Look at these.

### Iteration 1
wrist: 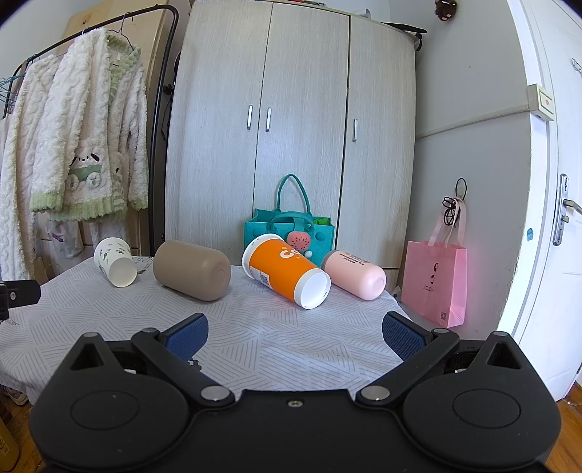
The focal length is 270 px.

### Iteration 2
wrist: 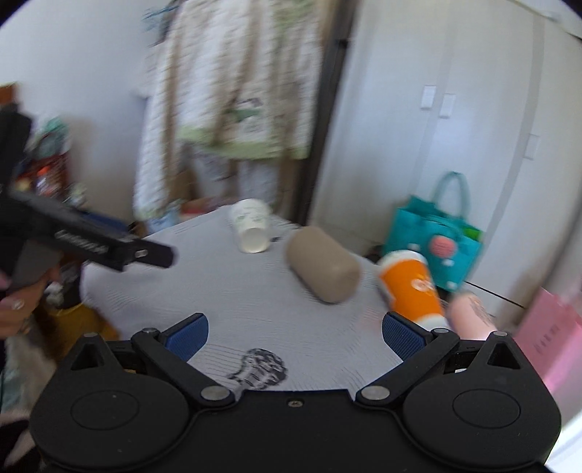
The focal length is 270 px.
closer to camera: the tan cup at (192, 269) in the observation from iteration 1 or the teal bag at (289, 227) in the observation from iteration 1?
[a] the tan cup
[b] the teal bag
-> a
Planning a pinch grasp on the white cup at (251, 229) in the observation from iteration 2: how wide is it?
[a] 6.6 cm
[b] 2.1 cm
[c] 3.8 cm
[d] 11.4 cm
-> a
